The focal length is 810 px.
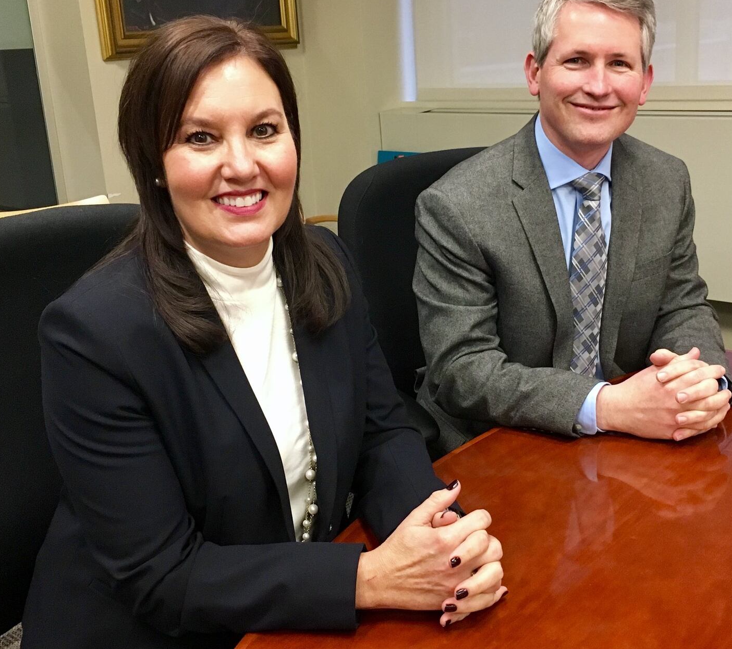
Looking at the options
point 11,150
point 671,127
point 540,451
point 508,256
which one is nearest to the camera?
point 540,451

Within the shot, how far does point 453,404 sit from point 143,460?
0.71m

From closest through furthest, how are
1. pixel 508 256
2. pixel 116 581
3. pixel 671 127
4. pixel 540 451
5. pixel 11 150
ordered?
pixel 116 581 → pixel 540 451 → pixel 508 256 → pixel 671 127 → pixel 11 150

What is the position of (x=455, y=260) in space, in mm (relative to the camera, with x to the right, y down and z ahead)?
(178, -127, 1592)

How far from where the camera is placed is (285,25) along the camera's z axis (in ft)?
11.9

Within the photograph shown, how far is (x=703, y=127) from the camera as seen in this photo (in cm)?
254

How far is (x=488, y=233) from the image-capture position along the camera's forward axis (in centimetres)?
156

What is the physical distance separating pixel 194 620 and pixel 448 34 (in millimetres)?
3063

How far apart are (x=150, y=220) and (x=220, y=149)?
0.15 m

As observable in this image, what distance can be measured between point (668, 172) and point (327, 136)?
2348mm

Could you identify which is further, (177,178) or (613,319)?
(613,319)

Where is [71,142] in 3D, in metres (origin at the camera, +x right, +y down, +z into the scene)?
(-1.17, -0.72, 3.20)

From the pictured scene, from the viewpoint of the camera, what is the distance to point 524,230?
1568 millimetres

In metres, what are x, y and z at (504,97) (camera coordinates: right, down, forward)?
(0.57, -0.94, 3.31)

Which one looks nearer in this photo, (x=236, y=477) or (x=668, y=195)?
(x=236, y=477)

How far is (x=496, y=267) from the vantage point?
62.2 inches

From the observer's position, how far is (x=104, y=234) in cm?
126

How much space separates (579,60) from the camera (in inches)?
63.4

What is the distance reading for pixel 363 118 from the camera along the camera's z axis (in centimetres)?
365

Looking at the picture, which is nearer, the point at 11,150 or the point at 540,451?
the point at 540,451

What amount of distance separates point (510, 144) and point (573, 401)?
2.03ft

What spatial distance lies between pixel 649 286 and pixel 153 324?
3.49 ft

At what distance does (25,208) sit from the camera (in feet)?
10.2
